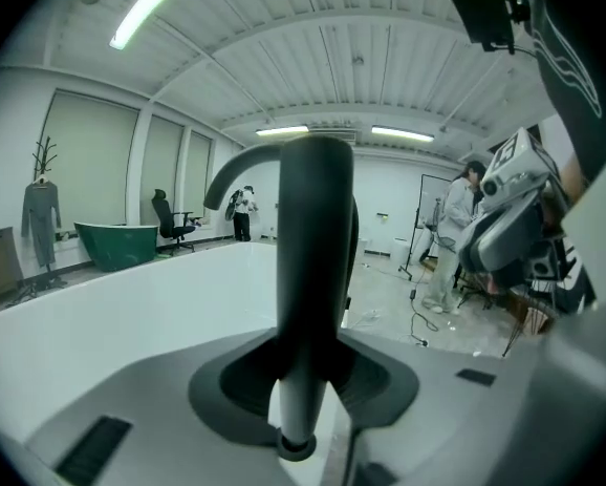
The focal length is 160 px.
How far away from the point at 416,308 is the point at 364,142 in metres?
3.717

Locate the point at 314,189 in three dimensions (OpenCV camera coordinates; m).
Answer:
(0.005, -0.024, 0.070)

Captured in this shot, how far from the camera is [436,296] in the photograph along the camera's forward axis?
1335mm

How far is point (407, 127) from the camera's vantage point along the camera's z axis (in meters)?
2.339

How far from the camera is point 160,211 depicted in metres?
2.181

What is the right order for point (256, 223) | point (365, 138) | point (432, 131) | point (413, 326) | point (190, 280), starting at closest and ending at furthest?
point (190, 280), point (413, 326), point (432, 131), point (365, 138), point (256, 223)

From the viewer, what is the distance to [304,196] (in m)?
0.071

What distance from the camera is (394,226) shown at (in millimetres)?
3575

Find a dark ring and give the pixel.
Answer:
(296,444)

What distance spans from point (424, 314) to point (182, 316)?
74.00 inches

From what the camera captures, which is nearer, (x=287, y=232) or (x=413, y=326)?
(x=287, y=232)

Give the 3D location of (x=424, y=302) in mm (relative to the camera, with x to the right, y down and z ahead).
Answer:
(1316, 640, 1403)

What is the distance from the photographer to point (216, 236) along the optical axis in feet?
12.321

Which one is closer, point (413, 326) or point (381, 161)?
point (413, 326)

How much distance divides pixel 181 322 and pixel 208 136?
3.997m

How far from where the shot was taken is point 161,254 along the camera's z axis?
7.110 ft

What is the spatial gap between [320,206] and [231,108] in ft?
12.437

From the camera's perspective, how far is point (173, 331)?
51.0 cm
